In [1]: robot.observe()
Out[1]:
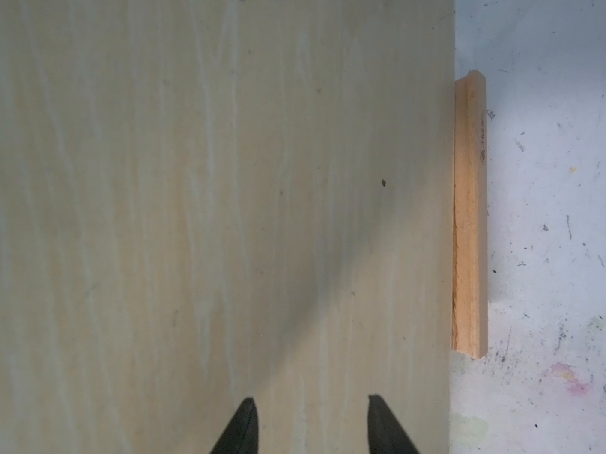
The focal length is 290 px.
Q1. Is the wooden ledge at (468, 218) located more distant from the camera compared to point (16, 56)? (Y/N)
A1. Y

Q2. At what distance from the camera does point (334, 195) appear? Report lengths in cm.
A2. approximately 13.6 centimeters

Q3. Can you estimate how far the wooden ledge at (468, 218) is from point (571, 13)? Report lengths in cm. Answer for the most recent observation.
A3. approximately 18.2 centimeters

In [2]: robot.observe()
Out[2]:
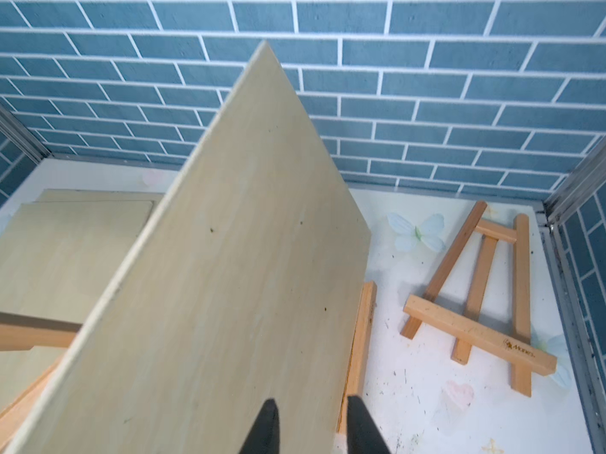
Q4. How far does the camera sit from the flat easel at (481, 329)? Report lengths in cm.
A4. approximately 39.4 centimeters

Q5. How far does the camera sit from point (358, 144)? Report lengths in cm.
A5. approximately 56.4 centimeters

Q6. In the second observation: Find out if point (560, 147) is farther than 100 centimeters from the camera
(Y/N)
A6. N

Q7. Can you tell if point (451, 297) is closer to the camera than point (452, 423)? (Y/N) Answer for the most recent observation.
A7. N

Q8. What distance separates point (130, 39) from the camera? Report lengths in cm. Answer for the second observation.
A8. approximately 49.5 centimeters

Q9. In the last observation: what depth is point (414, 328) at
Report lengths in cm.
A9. approximately 43.3 centimeters

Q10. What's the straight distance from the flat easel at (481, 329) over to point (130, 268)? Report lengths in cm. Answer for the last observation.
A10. approximately 43.2 centimeters

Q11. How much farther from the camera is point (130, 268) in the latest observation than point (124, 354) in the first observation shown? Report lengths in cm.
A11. 7.8 centimeters

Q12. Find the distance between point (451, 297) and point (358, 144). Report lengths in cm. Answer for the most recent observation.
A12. approximately 30.6 centimeters

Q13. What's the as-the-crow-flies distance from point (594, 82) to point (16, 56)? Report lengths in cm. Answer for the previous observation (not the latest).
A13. approximately 34.3 centimeters

